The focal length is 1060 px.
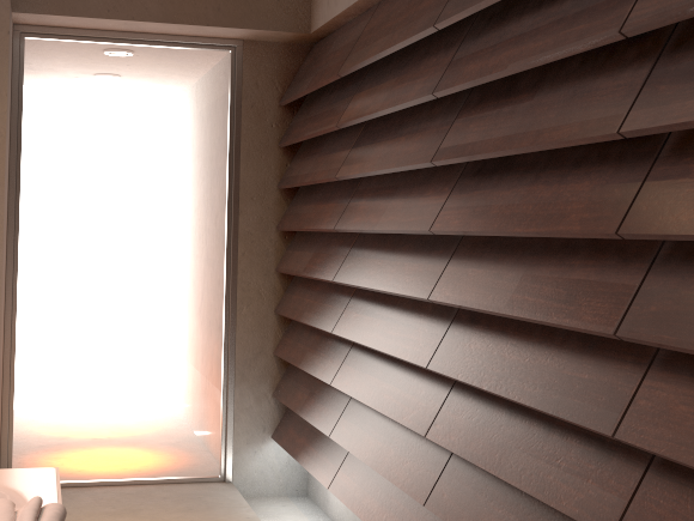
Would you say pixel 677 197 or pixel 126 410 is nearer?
pixel 677 197

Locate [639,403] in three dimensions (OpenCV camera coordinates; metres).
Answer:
(0.54, 0.26, 2.00)

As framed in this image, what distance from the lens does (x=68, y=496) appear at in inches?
177

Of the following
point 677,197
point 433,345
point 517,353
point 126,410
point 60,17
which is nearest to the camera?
point 677,197

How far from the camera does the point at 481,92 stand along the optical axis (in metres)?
2.88

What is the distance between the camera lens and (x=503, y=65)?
8.24 feet

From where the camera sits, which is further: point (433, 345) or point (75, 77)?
point (75, 77)

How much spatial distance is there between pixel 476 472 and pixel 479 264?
21.4 inches

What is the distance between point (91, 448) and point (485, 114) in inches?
106

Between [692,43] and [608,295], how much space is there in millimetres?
507

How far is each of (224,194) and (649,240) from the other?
295cm

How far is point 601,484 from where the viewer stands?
7.02ft

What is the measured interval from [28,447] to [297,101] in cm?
194

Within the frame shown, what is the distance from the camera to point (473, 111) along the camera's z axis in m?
2.85

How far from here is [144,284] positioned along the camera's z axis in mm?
4706

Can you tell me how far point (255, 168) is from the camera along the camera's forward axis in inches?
189

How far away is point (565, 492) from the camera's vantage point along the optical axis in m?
2.23

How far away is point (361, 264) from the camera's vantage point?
3684mm

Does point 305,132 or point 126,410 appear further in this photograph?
point 126,410

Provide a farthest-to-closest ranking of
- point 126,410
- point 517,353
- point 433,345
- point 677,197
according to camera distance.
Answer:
point 126,410 > point 433,345 > point 517,353 > point 677,197

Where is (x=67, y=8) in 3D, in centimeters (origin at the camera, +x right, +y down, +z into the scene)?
(-115, -104, 430)

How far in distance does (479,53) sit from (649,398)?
1.12 meters

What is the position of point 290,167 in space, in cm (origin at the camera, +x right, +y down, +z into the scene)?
(-26, -42, 480)
